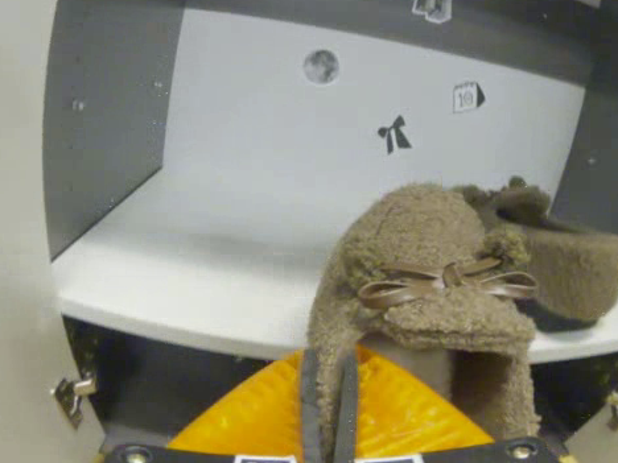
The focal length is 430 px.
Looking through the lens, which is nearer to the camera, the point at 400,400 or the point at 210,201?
the point at 400,400

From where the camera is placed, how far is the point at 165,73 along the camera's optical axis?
15.43 inches

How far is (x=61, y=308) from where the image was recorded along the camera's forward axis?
22.9cm

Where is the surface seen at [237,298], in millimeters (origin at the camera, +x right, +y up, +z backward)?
(-46, -51, -269)

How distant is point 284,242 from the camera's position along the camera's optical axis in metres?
0.37

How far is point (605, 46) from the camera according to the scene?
0.38m

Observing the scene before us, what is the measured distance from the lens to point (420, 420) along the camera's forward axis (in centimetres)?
10.1

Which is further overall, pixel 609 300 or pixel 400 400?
pixel 609 300

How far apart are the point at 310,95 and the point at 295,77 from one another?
29mm

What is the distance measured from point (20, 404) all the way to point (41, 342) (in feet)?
0.16

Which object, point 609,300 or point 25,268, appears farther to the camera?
point 609,300

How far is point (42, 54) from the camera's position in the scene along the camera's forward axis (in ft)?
0.52

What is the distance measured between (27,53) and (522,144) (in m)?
0.52

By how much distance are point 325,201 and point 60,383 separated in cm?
36.3

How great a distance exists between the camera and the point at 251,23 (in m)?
0.39

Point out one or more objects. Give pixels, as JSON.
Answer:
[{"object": "shoe", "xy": [424, 284]}]

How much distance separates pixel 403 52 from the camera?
41.2 cm

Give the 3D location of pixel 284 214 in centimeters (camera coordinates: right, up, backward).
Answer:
(-2.5, 2.0, -43.6)
